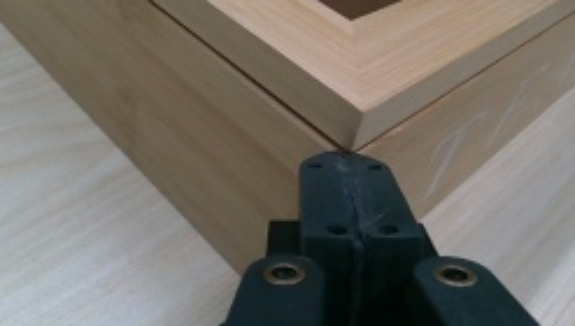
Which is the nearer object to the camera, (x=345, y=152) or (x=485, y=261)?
(x=345, y=152)

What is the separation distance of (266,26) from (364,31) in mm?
25

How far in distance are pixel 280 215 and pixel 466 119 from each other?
73mm

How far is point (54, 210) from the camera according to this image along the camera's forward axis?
0.576ft

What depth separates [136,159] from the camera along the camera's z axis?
7.52 inches

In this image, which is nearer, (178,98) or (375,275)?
(375,275)

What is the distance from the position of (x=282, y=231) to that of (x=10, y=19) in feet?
0.680

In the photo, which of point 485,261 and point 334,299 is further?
point 485,261

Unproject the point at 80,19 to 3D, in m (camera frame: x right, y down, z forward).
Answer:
(-0.071, -0.049, 0.176)

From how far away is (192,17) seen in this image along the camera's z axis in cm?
12.7

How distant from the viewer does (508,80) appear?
0.168 meters

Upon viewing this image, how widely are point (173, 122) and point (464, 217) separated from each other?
119mm

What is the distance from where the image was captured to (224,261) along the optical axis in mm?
171

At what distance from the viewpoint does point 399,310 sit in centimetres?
7.8

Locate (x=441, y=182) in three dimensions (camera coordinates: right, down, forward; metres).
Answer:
(0.056, 0.007, 0.184)

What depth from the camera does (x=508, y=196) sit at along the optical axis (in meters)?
0.213

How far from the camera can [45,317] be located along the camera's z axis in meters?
0.149

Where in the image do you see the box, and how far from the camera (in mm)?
[271,43], 112 mm
